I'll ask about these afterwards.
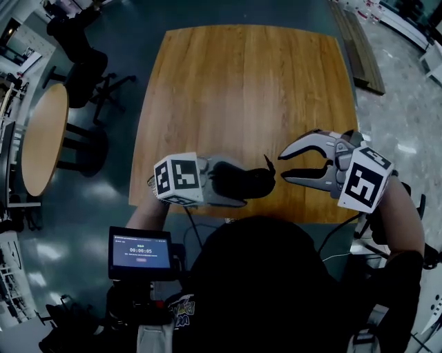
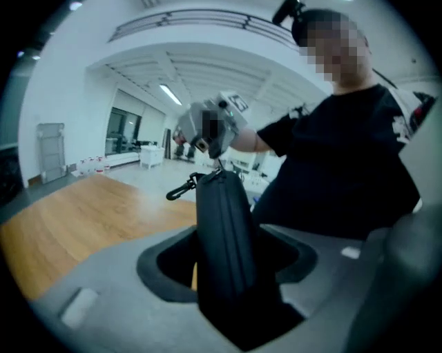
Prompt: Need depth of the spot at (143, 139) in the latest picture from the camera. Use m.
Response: 3.64

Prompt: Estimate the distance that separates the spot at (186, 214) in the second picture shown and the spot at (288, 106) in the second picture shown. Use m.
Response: 2.90

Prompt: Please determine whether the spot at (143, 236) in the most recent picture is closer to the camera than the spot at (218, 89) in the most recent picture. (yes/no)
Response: yes

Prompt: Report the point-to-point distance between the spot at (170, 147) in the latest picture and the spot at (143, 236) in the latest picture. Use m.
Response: 5.78

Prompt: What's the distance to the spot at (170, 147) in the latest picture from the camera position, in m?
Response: 5.10

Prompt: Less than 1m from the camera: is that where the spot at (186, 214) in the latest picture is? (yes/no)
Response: yes

